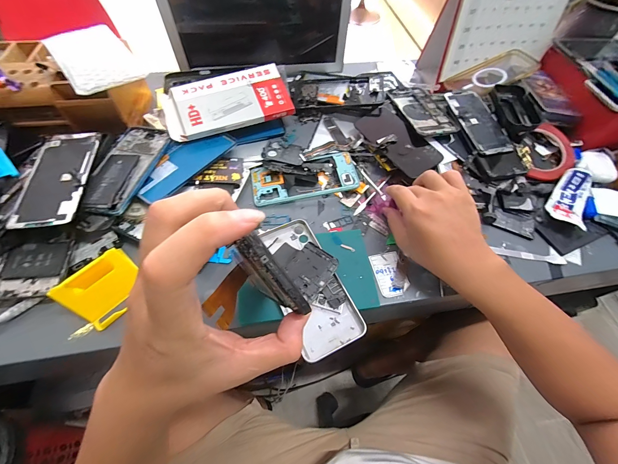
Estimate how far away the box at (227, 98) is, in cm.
44.5
